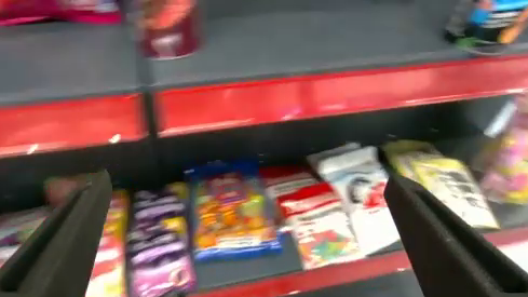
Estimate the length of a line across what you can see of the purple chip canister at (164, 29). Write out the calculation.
Actual span: about 5.7 cm
Edges: (139, 29), (198, 29)
Span in pixels = 198 - 139 = 59 px
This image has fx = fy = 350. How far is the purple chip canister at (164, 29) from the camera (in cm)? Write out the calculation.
Distance = focal length * actual span / span in pixels = 350 * 5.7 / 59 = 33.8 cm
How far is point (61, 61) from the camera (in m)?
0.343
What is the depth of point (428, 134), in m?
0.905
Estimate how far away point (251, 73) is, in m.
0.322
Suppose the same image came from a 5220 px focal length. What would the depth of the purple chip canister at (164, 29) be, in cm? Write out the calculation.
Distance = focal length * actual span / span in pixels = 5220 * 5.7 / 59 = 504.3 cm
